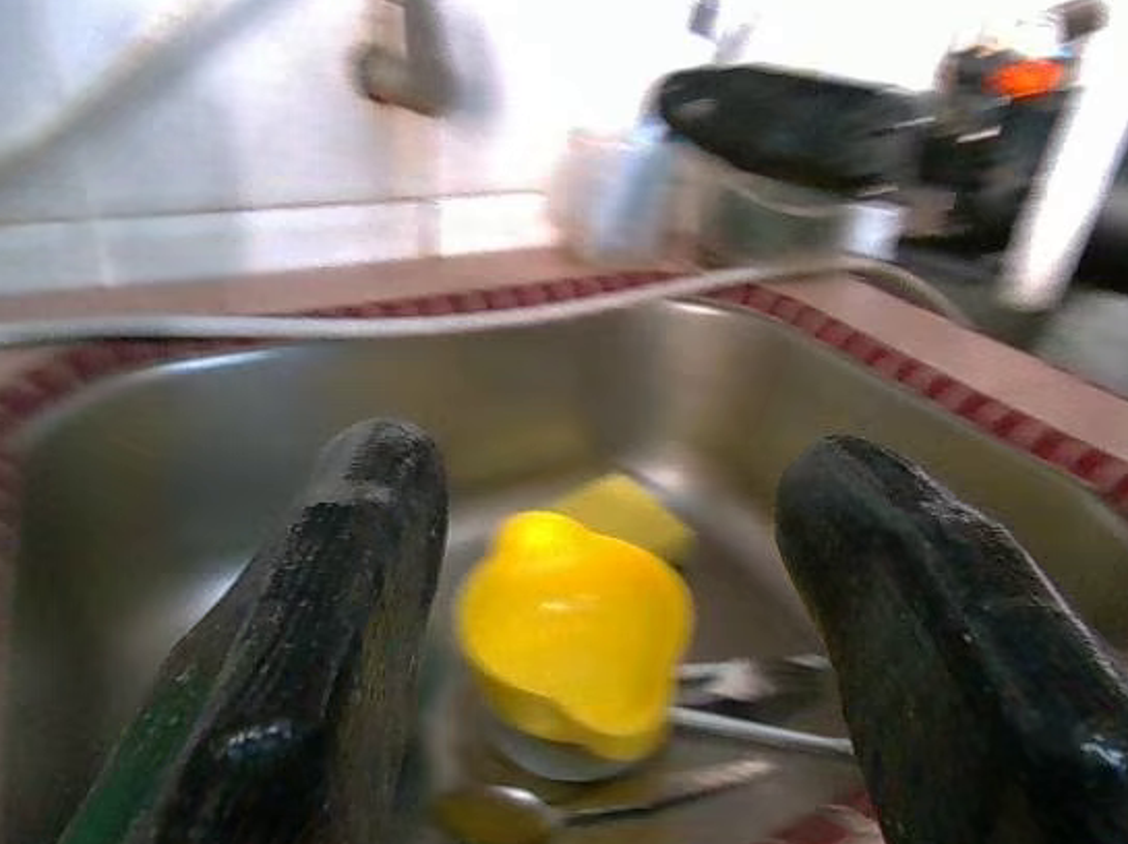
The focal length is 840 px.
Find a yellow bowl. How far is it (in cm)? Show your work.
Pixel: (576, 623)
Edge pixels: (460, 599), (676, 665)
Span in pixels = √((676 − 460)² + (665 − 599)²) = 226 px
Actual span ≈ 10.4 cm
Distance = focal length × actual span ÷ span in pixels = 840 × 10.4 ÷ 226 = 38.7 cm
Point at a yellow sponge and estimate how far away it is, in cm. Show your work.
Pixel: (613, 505)
Edge pixels: (578, 488), (692, 540)
Span in pixels = √((692 − 578)² + (540 − 488)²) = 125 px
Actual span ≈ 7.8 cm
Distance = focal length × actual span ÷ span in pixels = 840 × 7.8 ÷ 125 = 52.4 cm
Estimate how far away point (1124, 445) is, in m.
0.355
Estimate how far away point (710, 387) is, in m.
0.516
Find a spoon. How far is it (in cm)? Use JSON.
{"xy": [493, 822], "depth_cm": 34.5}
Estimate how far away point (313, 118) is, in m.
0.444
